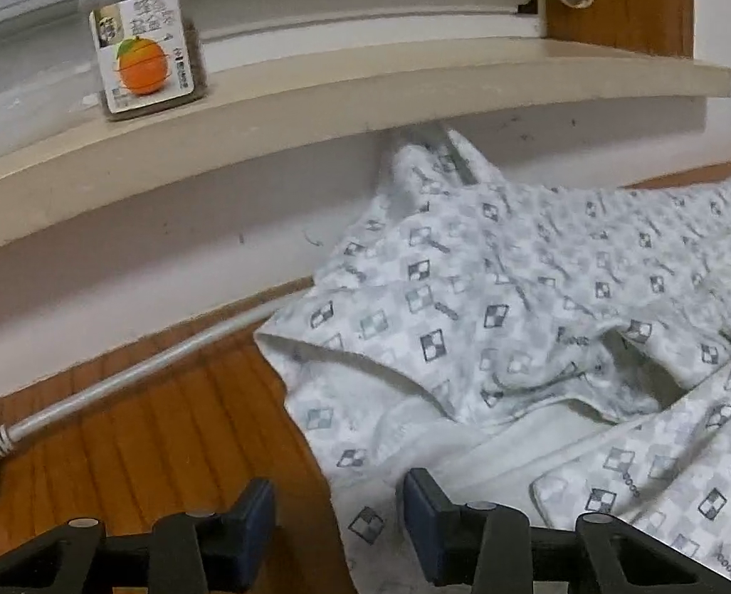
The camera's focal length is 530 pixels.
From this vantage point, how far off is the point at (520,216)? Round it. Reply in plain English.
=> Looks like 26 centimetres.
For the log: distance between the point at (602,581) and the point at (40,211)? Round it. Reply in plain English.
=> 20 centimetres or so.
How far into the scene is the point at (98,200), counting from the camera? Round it. Reply in plain English.
=> Estimated at 18 centimetres.
Say the depth of the point at (431,319). Round it. Reply in plain English.
=> About 21 centimetres from the camera.
Does the point at (134,62) fall at a range of less than 13 centimetres from the camera?
=> no
